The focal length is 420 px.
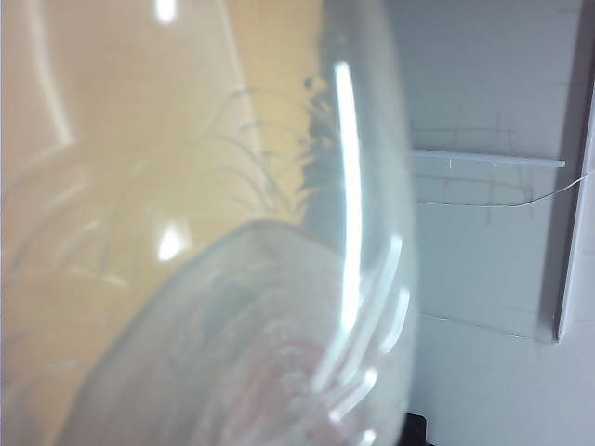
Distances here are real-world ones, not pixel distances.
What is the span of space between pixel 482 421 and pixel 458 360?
236 mm

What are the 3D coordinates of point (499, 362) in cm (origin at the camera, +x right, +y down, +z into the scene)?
(71.6, 51.4, 154.6)

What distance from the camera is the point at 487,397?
1.560m

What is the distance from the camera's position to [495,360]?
1.549 meters

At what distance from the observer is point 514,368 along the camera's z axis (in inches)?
60.33

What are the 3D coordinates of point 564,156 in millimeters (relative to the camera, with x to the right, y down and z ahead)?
(906, -225, 1470)

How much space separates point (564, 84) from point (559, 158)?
256mm

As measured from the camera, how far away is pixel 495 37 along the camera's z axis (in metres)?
1.536

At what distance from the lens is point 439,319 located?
159.9 centimetres

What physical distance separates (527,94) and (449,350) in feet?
3.188

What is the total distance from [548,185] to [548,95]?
315 mm

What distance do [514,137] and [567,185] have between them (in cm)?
24.0

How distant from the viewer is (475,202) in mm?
1562

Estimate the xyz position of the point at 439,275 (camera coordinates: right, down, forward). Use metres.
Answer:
(0.514, 0.203, 1.597)

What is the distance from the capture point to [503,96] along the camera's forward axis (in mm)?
1531

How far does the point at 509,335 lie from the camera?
1535 millimetres

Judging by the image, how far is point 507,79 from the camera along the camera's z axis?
1.527m

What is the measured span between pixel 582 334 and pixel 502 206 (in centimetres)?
51.1
